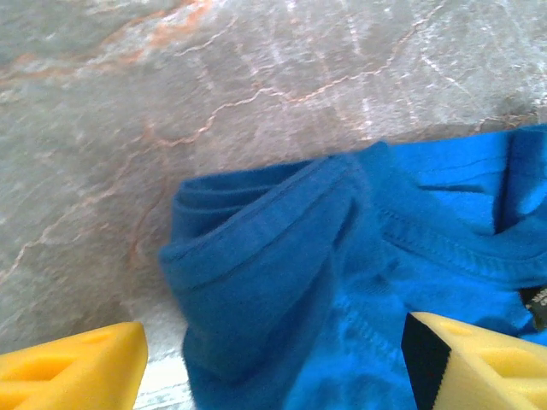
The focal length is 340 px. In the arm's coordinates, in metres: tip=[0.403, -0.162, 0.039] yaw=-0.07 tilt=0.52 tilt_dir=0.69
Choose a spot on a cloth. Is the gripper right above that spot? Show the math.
Cloth: pixel (304, 275)
Going straight down, the gripper lands at: (272, 328)
Gap right in the picture ~ 0.010 m
Gap up in the picture ~ 0.014 m
Picture right, in the arm's axes = (cos(yaw), sin(yaw)) = (cos(-0.07), sin(-0.07)) = (0.998, -0.070)
Picture up, in the arm's axes = (-sin(yaw), cos(yaw)) = (0.070, 0.998)
Move = gap right * picture right + gap up * picture up = 0.010 * (0.998, -0.070) + 0.014 * (0.070, 0.998) = (0.011, 0.013) m
Goal = tip + move = (0.403, -0.162) + (0.011, 0.013) = (0.414, -0.149) m
Distance to move = sqrt(0.011**2 + 0.013**2) = 0.017 m
Lined up (within 0.02 m)? 0.017 < 0.02, so yes
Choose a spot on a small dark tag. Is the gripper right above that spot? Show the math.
Small dark tag: pixel (534, 296)
Going straight down, the gripper lands at: (272, 328)
Gap right in the picture ~ 0.122 m
Gap up in the picture ~ -0.012 m, ignoring height (the point only appears above the landing spot because of the viewpoint)
Picture right, in the arm's axes = (cos(yaw), sin(yaw)) = (cos(-0.07), sin(-0.07)) = (0.998, -0.070)
Picture up, in the arm's axes = (-sin(yaw), cos(yaw)) = (0.070, 0.998)
Move = gap right * picture right + gap up * picture up = 0.122 * (0.998, -0.070) + (-0.012) * (0.070, 0.998) = (0.121, -0.021) m
Goal = tip + move = (0.403, -0.162) + (0.121, -0.021) = (0.524, -0.183) m
Distance to move = sqrt(0.121**2 + (-0.021)**2) = 0.123 m
Lined up (within 0.02 m)? 0.123 >= 0.02, so no
